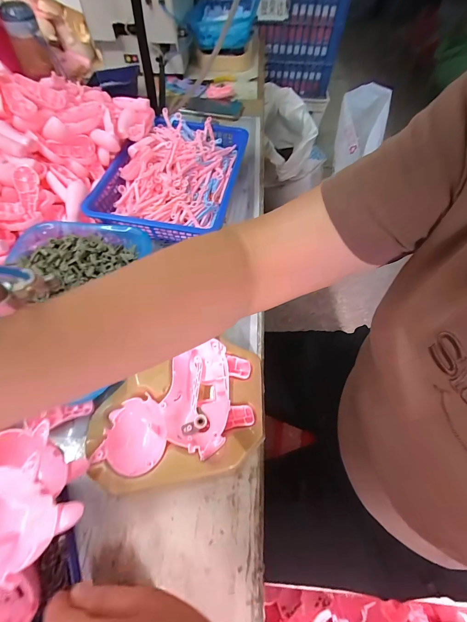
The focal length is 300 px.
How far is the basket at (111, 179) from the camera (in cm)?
53.1
